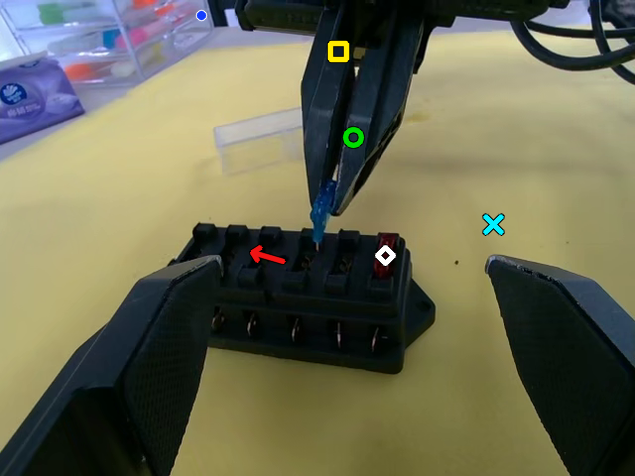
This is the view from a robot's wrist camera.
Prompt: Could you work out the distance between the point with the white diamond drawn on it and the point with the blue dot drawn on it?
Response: 70.3 centimetres

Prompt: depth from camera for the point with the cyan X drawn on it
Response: 18.8 centimetres

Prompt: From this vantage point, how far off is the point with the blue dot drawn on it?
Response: 67.2 centimetres

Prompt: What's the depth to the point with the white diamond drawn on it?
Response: 13.4 centimetres

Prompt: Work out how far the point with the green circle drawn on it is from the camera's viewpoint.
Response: 11.6 centimetres

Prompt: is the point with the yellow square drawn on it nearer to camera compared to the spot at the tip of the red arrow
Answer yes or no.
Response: Yes

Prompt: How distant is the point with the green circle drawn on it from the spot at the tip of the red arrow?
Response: 6.1 centimetres

